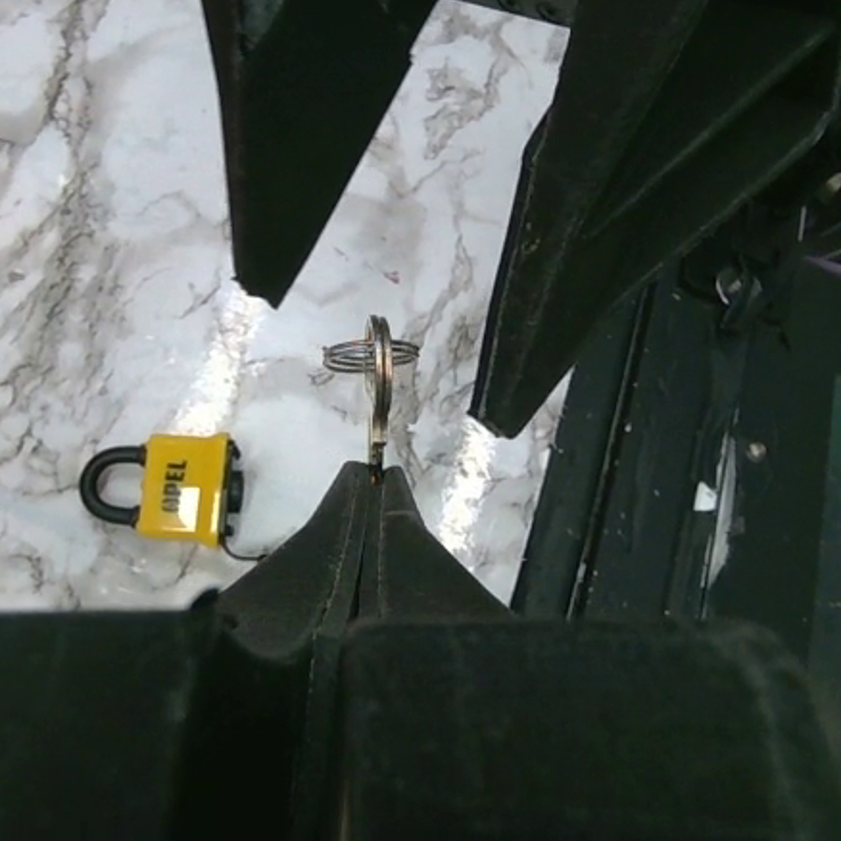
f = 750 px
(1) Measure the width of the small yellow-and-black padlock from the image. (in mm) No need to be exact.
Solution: 43
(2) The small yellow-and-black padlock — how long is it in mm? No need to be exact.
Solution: 68
